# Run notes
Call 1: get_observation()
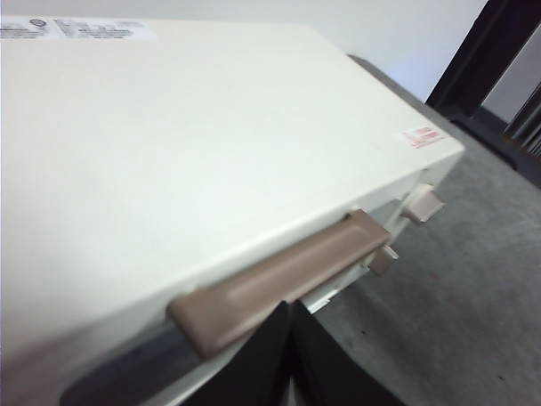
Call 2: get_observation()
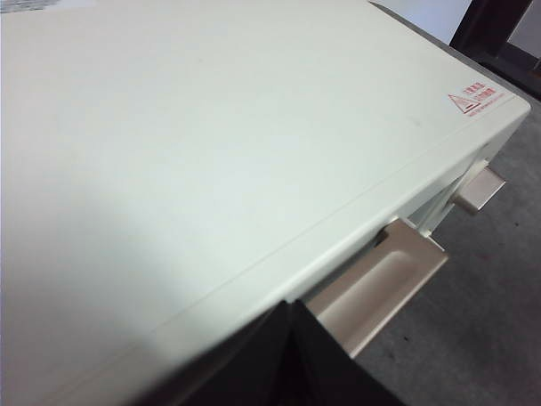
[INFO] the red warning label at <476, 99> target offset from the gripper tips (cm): right by 10.5; up by 5.1; forward by 13.8
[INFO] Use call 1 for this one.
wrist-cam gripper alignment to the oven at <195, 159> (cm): left by 5.1; up by 2.4
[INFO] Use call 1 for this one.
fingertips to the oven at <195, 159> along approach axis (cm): 10.3
